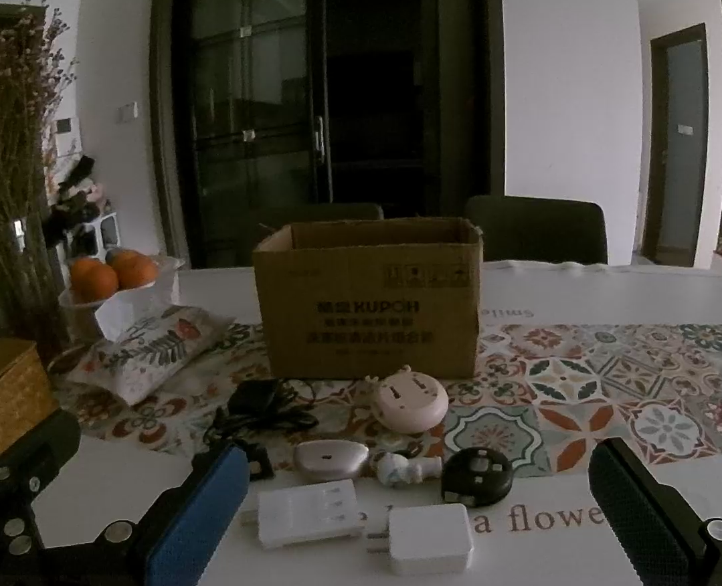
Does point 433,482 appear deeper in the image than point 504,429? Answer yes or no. No.
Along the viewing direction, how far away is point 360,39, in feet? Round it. 5 ft.
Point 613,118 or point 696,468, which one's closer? Point 696,468.
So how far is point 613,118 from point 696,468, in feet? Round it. 5 ft.
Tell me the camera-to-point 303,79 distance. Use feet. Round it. 5 ft.
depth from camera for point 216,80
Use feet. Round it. 5 ft.
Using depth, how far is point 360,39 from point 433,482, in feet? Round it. 6 ft.
